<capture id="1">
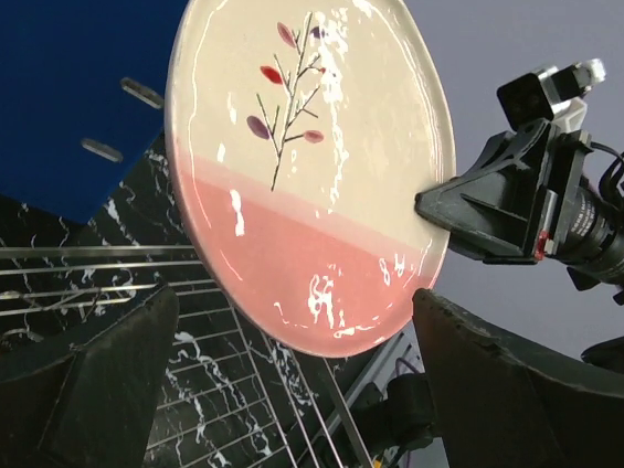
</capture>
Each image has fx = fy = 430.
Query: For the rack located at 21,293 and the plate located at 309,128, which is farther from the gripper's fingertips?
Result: the rack
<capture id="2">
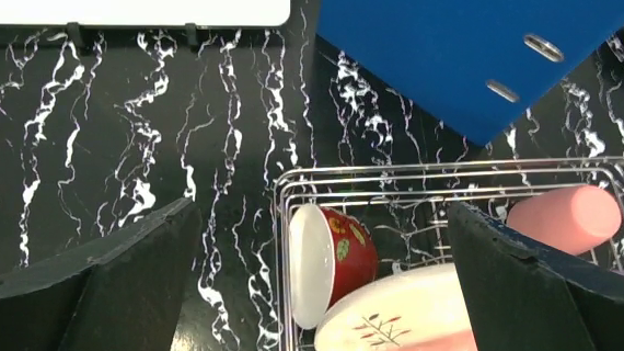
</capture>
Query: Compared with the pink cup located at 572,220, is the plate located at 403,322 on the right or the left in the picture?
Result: left
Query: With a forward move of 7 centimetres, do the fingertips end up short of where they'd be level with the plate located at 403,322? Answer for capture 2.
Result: no
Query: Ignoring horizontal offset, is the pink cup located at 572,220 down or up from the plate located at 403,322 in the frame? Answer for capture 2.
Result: up
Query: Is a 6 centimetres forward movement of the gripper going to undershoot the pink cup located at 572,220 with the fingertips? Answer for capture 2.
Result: yes
